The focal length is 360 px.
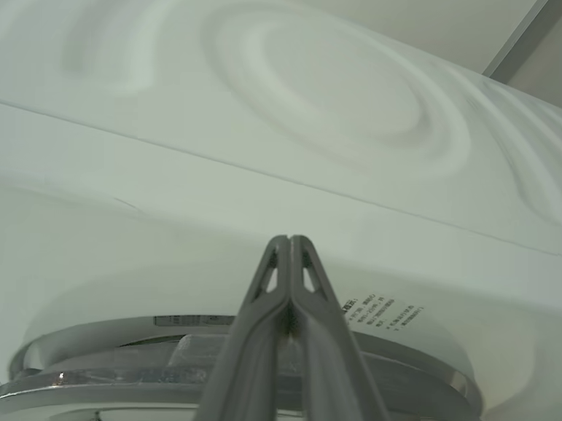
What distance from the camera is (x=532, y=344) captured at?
23.6 cm

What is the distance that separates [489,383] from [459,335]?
88 millimetres

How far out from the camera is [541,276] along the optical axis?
225 mm

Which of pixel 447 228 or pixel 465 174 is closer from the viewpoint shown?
pixel 447 228

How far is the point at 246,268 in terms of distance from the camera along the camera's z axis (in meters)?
0.180

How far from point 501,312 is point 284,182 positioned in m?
0.151

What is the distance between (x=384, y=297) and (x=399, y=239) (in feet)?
0.111

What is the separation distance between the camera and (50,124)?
0.566ft

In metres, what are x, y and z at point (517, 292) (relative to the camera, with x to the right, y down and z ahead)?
(0.140, 0.048, 0.207)

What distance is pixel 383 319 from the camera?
0.682 feet

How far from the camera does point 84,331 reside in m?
0.205

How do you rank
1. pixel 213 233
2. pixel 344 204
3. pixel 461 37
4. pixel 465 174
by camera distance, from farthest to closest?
pixel 461 37 → pixel 465 174 → pixel 344 204 → pixel 213 233

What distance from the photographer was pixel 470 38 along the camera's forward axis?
0.654 meters

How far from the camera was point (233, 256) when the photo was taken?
0.175 metres

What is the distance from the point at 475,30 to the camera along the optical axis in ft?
2.121

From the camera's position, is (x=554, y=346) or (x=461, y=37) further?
(x=461, y=37)

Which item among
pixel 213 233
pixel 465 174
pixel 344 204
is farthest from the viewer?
pixel 465 174

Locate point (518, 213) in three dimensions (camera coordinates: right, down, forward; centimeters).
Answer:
(18.0, 0.2, 27.0)

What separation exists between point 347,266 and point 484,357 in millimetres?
147

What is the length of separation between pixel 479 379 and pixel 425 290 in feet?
0.446

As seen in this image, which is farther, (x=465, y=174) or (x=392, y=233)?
(x=465, y=174)

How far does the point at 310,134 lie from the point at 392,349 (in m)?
0.152

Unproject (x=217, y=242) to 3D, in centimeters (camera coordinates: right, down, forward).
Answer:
(-3.0, 1.5, 17.0)
